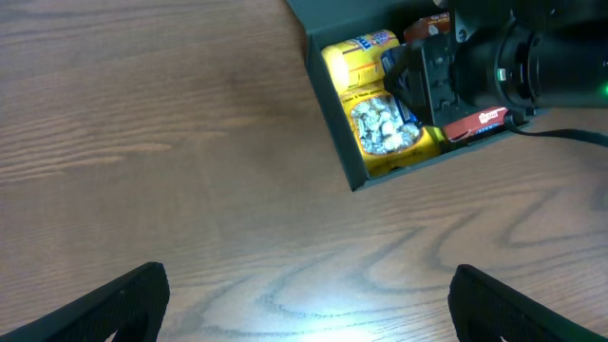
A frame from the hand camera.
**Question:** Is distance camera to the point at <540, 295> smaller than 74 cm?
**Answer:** yes

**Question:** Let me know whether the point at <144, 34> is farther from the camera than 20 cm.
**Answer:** yes

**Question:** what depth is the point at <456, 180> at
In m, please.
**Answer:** 0.403 m

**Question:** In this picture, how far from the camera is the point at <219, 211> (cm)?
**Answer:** 38.6 cm

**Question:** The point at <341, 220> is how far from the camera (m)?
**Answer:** 0.388 m

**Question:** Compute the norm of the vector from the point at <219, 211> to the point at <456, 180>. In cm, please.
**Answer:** 30.8 cm

